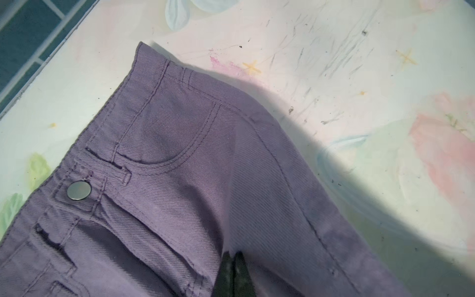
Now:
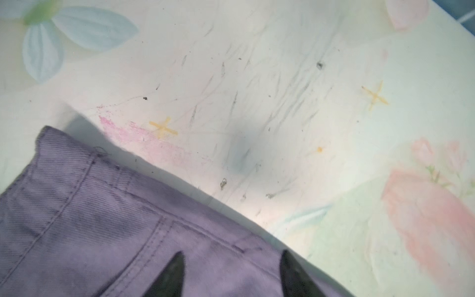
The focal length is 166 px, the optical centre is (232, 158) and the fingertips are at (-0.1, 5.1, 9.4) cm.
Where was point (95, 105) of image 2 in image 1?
[208, 49]
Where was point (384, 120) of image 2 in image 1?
[413, 76]
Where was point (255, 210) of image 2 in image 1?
[313, 131]
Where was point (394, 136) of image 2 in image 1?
[420, 89]
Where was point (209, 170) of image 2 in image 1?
[281, 99]
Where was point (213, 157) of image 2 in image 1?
[284, 91]
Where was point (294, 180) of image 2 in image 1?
[342, 113]
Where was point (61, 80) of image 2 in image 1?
[187, 30]
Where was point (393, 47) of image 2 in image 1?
[421, 23]
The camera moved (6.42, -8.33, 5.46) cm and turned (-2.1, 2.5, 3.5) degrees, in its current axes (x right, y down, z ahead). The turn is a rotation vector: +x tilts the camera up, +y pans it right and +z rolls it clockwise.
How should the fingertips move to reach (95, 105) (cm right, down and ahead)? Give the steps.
Match in image 1: (208, 49)
Lens distortion: small
Without the rotation = (208, 49) rotated by (2.1, -2.5, -3.5) degrees = (193, 41)
Disparity in x = 193 - 95 = 98 px
Pixels from centre = 193 - 232 = -39 px
Depth = (focal length * move right - pixels from centre * move ahead) / disparity = (166 * 6.42 - (-39) * 5.46) / 98 = (1065.72 - (-212.94)) / 98 = 1278.66 / 98 = 13.0 cm
Right of the camera: about -10.7 cm
Down from the camera: about -3.9 cm
Offset = (right, down, depth) - fingertips = (-10.7, -3.9, 13.0) - (-0.1, 5.1, 9.4) = (-10.6, -9.0, 3.6) cm
Is that point where the fingertips would close? no
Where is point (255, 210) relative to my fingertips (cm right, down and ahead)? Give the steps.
Match in image 1: (313, 131)
Lens distortion: small
Without the rotation = (313, 131) rotated by (2.1, -2.5, -3.5) degrees = (303, 121)
Disparity in y = 121 - 210 = -89 px
Pixels from centre = 121 - 158 = -37 px
Depth = (focal length * move down - pixels from centre * move ahead) / disparity = (166 * (-8.33) - (-37) * 5.46) / (-89) = (-1382.78 - (-202.02)) / (-89) = -1180.76 / (-89) = 13.3 cm
Right of the camera: about 1.8 cm
Down from the camera: about 3.8 cm
Offset = (right, down, depth) - fingertips = (1.8, 3.8, 13.3) - (-0.1, 5.1, 9.4) = (1.9, -1.3, 3.9) cm
Is that point where the fingertips would close? no
